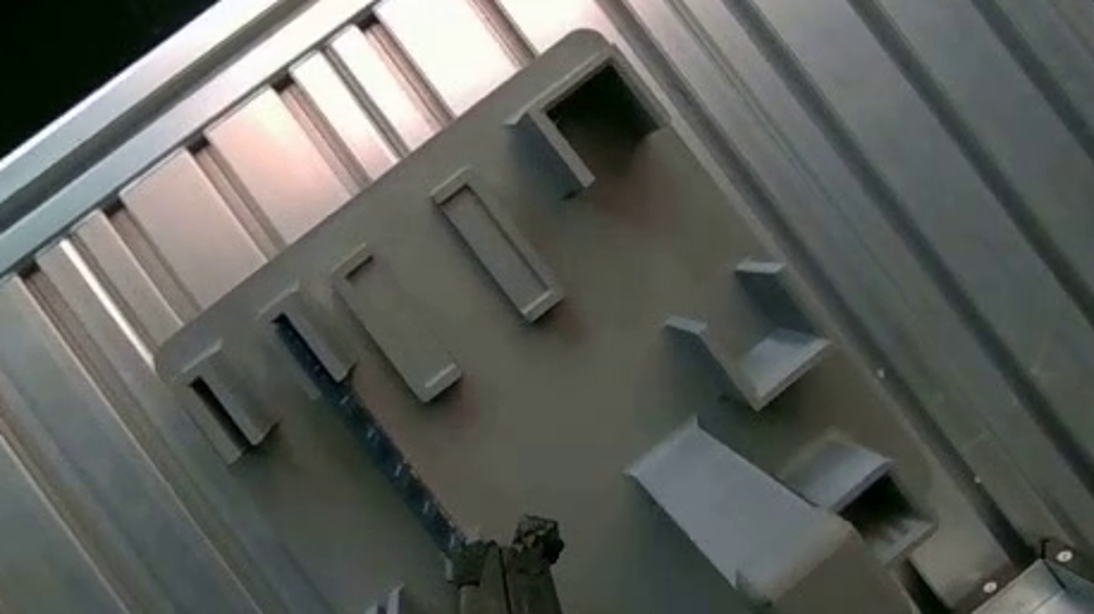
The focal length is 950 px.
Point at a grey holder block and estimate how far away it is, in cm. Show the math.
Pixel: (794, 557)
Opposite edges: (730, 579), (810, 507)
Apparent size = sqrt((810 - 730)^2 + (579 - 507)^2) = 108 px
Physical size ≈ 2.6 cm
Distance = focal length * physical size / apparent size = 950 * 2.6 / 108 = 22.9 cm
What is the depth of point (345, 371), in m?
0.33
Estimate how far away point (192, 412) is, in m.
0.33
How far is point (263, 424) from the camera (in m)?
0.34
